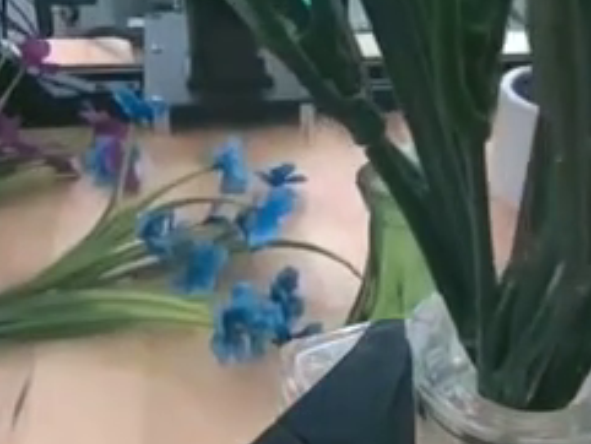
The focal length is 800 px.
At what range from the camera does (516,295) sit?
92mm

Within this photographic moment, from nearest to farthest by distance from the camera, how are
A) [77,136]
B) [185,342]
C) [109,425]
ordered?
[109,425], [185,342], [77,136]

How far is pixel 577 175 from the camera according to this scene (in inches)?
3.16

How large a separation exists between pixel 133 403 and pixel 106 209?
0.164 m

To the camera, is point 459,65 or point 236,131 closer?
point 459,65

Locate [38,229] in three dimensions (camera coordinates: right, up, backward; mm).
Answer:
(-143, -4, -492)

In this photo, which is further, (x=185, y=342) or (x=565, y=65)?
(x=185, y=342)

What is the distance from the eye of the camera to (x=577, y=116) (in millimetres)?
77

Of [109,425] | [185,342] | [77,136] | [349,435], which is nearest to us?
[349,435]

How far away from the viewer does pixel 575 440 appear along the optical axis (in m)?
0.097

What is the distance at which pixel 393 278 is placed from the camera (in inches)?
11.76

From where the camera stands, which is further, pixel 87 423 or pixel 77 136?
pixel 77 136

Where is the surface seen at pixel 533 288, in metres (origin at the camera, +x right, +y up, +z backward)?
(0.028, -0.008, -0.090)

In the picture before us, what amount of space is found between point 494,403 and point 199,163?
472 millimetres

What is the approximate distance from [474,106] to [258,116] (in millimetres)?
544

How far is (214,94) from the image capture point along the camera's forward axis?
2.018 feet

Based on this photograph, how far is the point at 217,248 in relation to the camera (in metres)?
0.447

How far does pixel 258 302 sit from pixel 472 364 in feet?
0.966

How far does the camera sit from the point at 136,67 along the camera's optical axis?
64.4cm

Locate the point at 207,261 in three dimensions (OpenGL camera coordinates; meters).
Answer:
(-0.044, -0.021, -0.440)

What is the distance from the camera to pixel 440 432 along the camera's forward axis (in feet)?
0.339

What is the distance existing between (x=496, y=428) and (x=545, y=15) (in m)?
0.053

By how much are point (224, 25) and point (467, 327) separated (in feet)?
1.744
